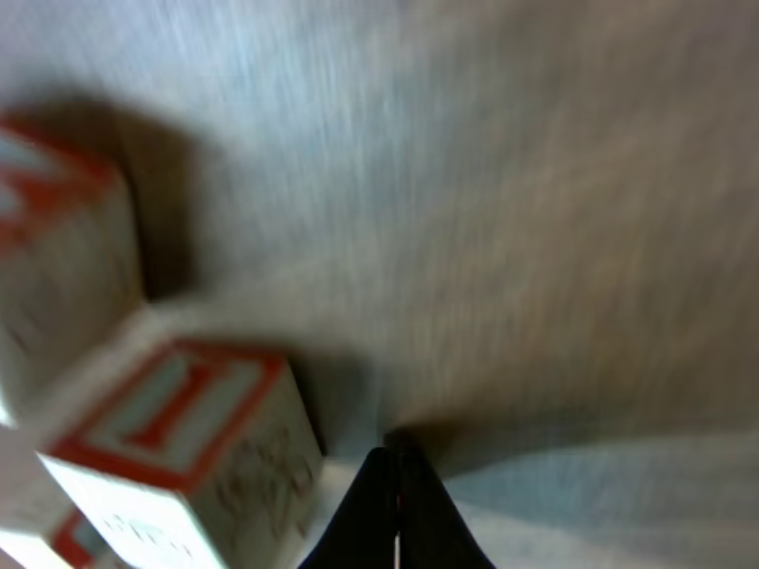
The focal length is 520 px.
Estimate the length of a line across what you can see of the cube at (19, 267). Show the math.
Physical size ≈ 4.1 cm
Opposite edges: (19, 130), (19, 406)
Apparent size = 406 − 130 = 276 px
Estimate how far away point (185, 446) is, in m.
0.073
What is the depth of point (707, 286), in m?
0.058
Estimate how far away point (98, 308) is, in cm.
8.1
